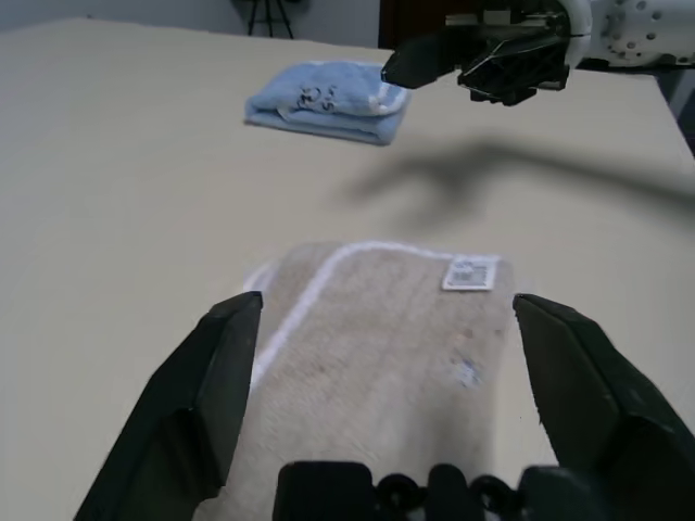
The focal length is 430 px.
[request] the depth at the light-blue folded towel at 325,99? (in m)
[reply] 0.441m
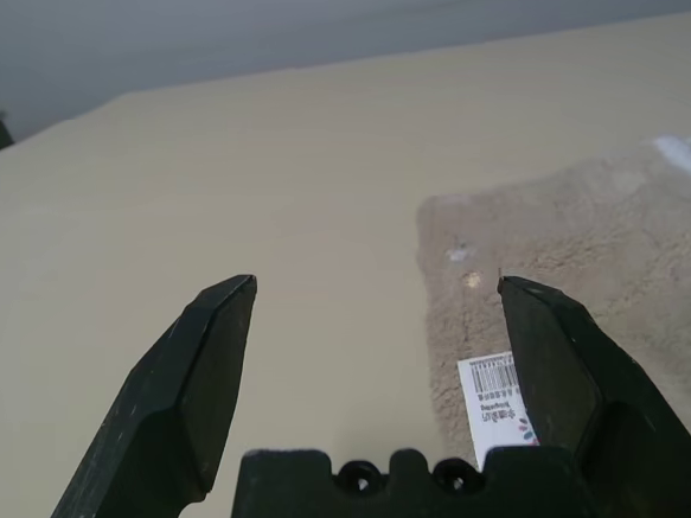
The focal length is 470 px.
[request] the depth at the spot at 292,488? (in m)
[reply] 0.062m
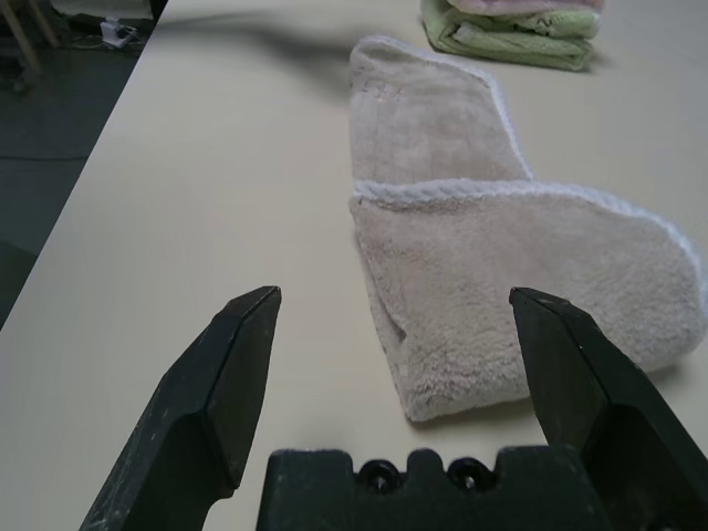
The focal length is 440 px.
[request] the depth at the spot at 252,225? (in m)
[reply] 0.242m
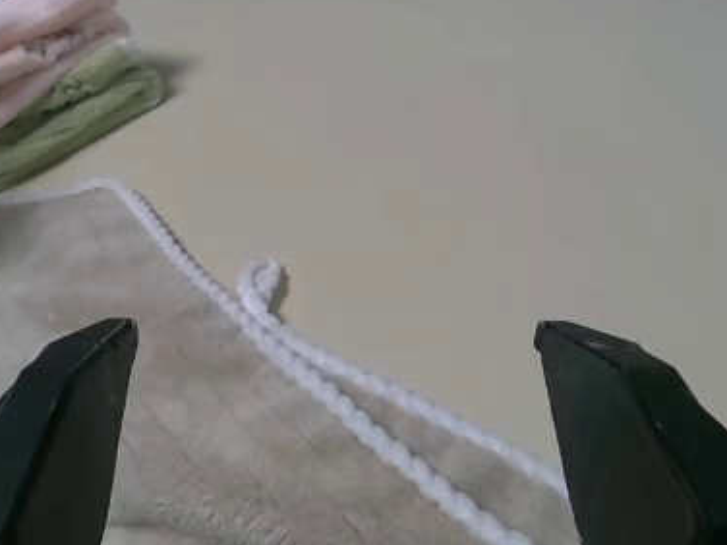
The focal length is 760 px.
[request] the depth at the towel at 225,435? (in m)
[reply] 0.288m
